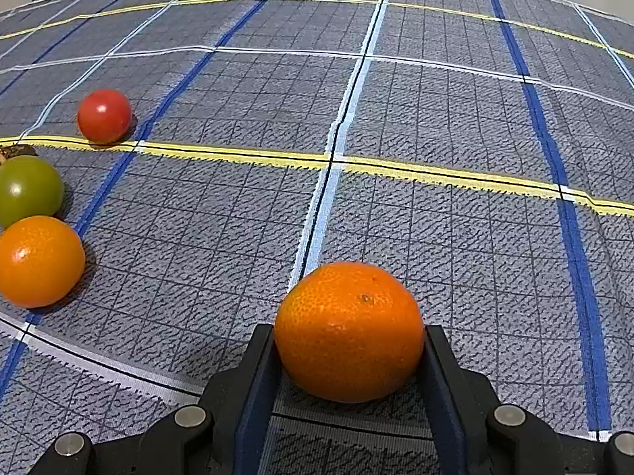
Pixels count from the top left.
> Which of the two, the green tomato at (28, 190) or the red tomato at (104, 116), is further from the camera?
red tomato
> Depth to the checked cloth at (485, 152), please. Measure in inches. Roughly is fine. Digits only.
7
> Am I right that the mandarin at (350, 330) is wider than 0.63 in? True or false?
True
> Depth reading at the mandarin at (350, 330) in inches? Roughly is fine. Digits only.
4
